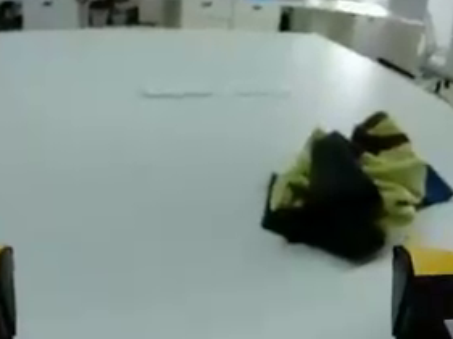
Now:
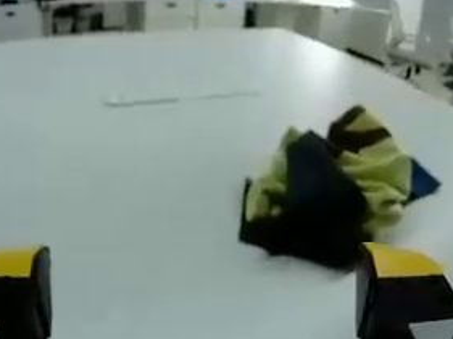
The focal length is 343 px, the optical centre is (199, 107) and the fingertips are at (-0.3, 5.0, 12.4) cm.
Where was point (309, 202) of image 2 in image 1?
[330, 197]
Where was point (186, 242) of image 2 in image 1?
[212, 228]
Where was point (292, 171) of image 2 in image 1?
[316, 168]
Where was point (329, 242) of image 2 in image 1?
[346, 236]
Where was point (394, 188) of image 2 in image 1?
[407, 190]
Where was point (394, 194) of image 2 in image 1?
[407, 196]
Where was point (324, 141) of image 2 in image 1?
[348, 142]
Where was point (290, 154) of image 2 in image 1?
[315, 152]
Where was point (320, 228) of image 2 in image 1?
[339, 222]
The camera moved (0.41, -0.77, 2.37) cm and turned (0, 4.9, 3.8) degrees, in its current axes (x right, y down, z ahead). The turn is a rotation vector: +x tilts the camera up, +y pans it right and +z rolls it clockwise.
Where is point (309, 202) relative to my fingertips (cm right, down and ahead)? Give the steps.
In image 1: (330, 197)
Lens distortion: large, but it has little effect on this depth
Without the rotation = (330, 197) rotated by (0, -4.9, -3.8) degrees = (303, 187)
Parallax in y = 187 - 202 = -15 px
Pixels from centre = 187 - 107 = 80 px
Depth = (focal length · move down - pixels from centre · move ahead) / parallax = (343 · (-0.77) - 80 · 2.37) / (-15) = (-264.11 - 189.6) / (-15) = -453.71 / (-15) = 30.2 cm
Right of the camera ≈ 10.3 cm
Down from the camera ≈ 8.9 cm
Offset = (right, down, depth) - fingertips = (10.3, 8.9, 30.2) - (-0.3, 5.0, 12.4) = (10.6, 3.9, 17.8) cm
Would closing now pinch that exact spot? no
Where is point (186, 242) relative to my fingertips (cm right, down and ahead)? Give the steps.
In image 1: (212, 228)
Lens distortion: too large to triangulate
Estimated depth ≈ 30.2 cm
Right of the camera ≈ -1.3 cm
Down from the camera ≈ 12.6 cm
Offset = (right, down, depth) - fingertips = (-1.3, 12.6, 30.2) - (-0.3, 5.0, 12.4) = (-1.0, 7.6, 17.8) cm
Would closing now pinch that exact spot? no
